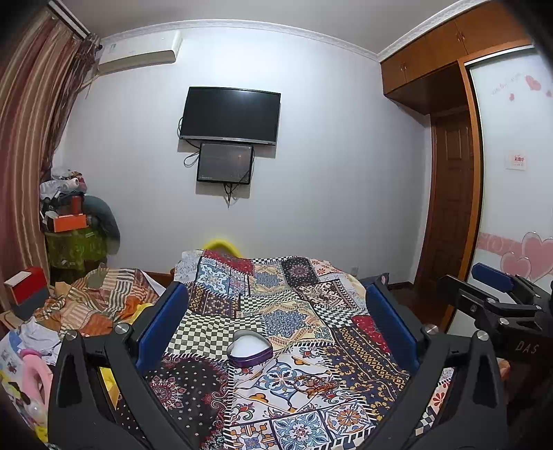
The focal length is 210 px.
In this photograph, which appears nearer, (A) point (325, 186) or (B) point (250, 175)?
(B) point (250, 175)

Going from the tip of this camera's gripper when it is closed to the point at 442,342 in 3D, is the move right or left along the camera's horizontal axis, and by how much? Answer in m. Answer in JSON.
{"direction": "right", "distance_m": 0.066}

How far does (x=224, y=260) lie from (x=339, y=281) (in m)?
0.524

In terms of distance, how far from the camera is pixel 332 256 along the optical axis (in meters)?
1.850

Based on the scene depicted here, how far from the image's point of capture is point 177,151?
145.3cm

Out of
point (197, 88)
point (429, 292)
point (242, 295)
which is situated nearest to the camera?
point (242, 295)

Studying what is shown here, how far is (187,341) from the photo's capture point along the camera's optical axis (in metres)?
0.423

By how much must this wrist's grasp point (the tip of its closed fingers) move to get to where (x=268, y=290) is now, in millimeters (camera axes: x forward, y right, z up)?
(712, -35, -243)

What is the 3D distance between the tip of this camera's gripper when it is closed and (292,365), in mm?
332

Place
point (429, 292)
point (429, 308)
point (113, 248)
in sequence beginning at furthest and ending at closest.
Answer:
point (429, 292), point (429, 308), point (113, 248)

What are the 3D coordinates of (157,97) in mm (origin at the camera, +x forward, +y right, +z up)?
(1330, -992, 1041)

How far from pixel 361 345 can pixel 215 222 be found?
139.0 cm

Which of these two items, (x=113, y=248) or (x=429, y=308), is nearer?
(x=113, y=248)

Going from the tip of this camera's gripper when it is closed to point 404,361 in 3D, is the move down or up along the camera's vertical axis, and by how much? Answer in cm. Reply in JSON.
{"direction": "down", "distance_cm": 2.4}

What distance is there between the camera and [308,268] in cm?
101.4

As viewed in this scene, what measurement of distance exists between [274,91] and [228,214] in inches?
42.47

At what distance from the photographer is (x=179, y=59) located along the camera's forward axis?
4.240ft

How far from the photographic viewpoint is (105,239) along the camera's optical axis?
1354mm

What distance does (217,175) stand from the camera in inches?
58.14

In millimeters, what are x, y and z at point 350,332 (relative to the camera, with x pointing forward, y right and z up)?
(500, 200, -298)

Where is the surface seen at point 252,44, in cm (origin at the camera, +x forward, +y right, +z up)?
(138.8, -22.1, 158.3)

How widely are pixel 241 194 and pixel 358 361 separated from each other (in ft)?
4.655

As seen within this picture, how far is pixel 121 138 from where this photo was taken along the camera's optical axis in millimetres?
1320

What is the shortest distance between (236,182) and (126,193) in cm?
93.9

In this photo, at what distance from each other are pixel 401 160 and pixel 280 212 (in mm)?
1368

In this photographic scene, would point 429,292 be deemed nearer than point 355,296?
No

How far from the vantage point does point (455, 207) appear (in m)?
1.524
